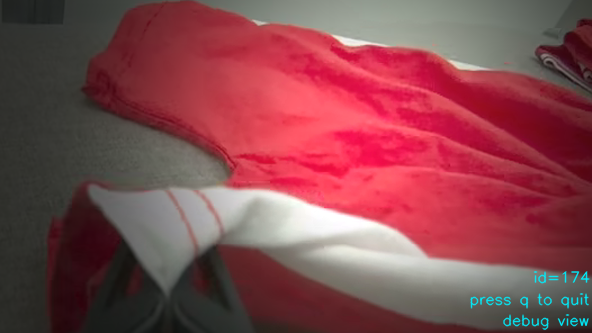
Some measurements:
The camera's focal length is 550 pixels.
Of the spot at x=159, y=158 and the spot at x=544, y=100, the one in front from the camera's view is the spot at x=159, y=158.
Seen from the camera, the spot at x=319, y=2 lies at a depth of 87cm.
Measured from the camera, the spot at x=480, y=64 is 51cm away.
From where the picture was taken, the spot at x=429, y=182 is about 28cm away.
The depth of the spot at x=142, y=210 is 8cm.
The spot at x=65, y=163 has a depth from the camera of 24cm.
